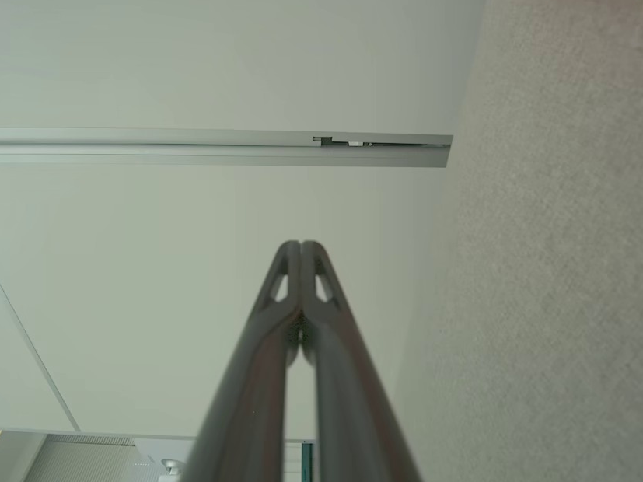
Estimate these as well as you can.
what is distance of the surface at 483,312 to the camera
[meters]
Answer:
0.296 meters
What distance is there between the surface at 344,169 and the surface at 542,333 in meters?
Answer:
0.540 meters
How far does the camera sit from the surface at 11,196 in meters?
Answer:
0.734 meters
